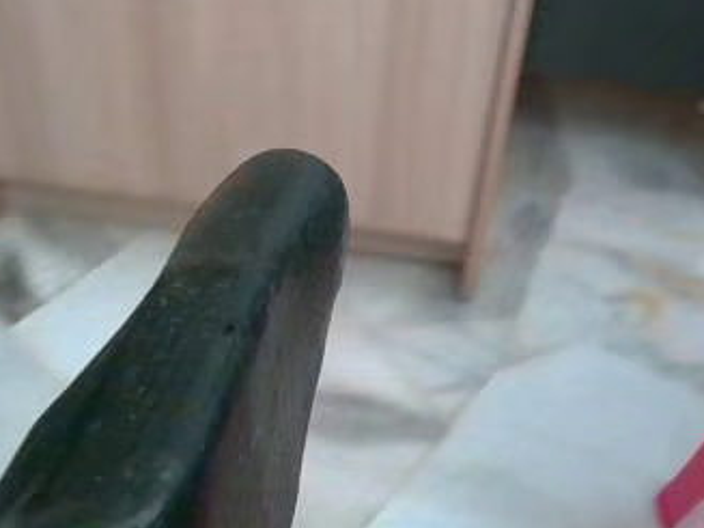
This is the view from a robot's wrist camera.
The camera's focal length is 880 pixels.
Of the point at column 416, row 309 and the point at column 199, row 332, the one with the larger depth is the point at column 416, row 309.
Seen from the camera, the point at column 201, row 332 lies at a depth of 7 cm.
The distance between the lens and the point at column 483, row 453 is 90 cm.
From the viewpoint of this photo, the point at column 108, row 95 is 92 cm away.
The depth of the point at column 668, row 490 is 84 cm.
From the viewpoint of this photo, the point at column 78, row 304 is 101 cm away.
